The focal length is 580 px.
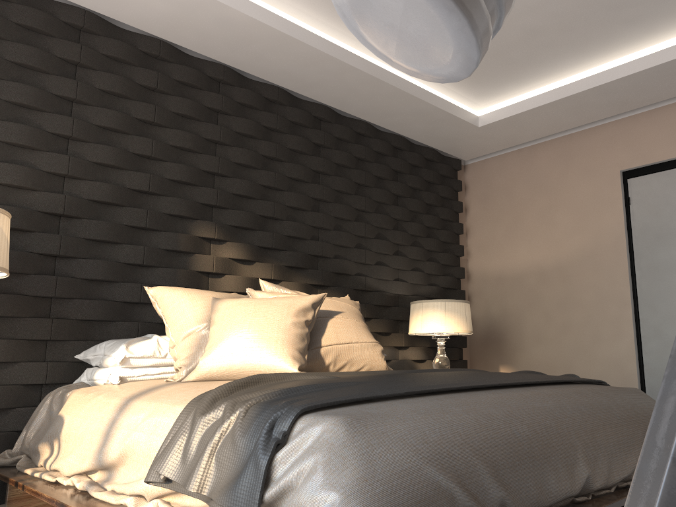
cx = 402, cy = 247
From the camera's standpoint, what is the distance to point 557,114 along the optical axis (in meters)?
4.37

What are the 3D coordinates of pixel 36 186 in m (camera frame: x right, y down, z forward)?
(-1.72, -0.29, 2.74)

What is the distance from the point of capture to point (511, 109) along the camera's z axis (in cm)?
439

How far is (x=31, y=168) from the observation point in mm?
2729

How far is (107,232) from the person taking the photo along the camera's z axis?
9.63 ft

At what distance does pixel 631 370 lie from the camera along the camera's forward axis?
4.14 m

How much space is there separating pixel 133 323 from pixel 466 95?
112 inches

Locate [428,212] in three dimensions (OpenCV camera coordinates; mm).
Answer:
(222, -300, 4908)

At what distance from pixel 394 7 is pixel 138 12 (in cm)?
337

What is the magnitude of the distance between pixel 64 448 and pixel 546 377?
6.18ft

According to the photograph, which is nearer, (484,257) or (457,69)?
(457,69)

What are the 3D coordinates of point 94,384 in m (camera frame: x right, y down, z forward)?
(-1.39, 0.62, 2.63)

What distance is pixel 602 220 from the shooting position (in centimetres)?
444

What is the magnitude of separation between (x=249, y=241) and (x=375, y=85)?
4.37 ft

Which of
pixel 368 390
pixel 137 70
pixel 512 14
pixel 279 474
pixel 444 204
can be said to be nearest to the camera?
pixel 279 474

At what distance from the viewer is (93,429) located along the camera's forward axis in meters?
2.08

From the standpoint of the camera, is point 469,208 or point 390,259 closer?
point 390,259

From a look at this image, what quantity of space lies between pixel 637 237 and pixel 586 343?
88cm

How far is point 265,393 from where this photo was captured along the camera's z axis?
1647mm

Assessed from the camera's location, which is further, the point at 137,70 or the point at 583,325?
the point at 583,325

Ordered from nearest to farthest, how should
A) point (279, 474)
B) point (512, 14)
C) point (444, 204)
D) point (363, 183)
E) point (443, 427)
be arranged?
1. point (279, 474)
2. point (443, 427)
3. point (512, 14)
4. point (363, 183)
5. point (444, 204)

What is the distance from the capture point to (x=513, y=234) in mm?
4994

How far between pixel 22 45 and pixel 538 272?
3738 millimetres
